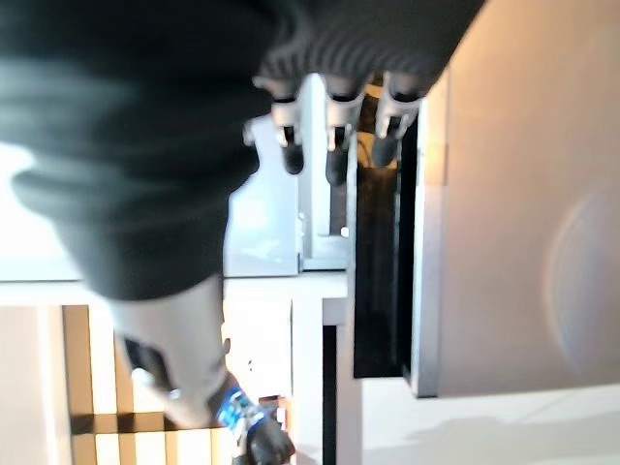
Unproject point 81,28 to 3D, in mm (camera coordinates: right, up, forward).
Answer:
(-27, 27, 38)

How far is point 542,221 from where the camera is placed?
17.5 cm

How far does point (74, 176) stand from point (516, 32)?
0.21 meters

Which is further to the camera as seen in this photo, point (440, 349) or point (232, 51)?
point (440, 349)

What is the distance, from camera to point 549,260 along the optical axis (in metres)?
0.18

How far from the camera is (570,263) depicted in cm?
18.0

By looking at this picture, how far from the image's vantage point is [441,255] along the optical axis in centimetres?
16.7

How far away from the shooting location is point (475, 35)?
0.16 meters

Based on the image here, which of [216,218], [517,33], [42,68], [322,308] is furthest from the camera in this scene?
[322,308]

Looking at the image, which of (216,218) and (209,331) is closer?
(216,218)

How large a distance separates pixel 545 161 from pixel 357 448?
53.7cm

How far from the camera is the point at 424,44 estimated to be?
0.07 metres

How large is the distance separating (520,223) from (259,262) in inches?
15.90

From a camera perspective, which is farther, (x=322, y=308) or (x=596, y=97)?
(x=322, y=308)

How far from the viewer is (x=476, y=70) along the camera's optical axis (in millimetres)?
159

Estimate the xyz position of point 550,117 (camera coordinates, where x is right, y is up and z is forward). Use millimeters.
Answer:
(140, 70, 168)

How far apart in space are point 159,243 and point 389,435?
23.75 inches

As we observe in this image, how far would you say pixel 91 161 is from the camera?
0.05 meters

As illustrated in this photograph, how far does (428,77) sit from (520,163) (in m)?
0.12

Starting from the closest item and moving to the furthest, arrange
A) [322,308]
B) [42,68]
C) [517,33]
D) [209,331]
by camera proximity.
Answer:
[42,68] < [209,331] < [517,33] < [322,308]

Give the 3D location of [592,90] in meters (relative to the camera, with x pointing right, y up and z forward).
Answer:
(0.166, 0.087, 0.170)

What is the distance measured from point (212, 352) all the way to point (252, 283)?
426mm

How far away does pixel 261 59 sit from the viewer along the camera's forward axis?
0.182ft
